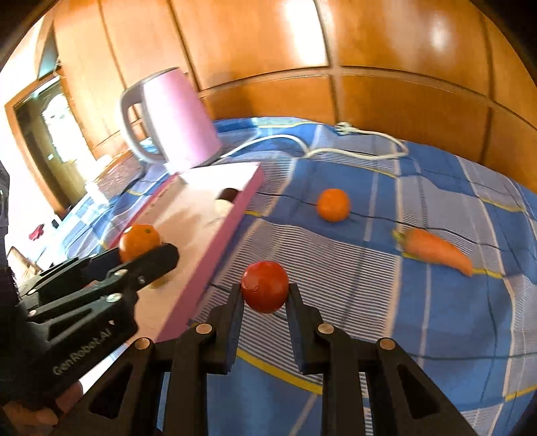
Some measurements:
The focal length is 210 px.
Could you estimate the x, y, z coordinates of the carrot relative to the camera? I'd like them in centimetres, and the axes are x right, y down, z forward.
(15.6, 1.0, 16.6)
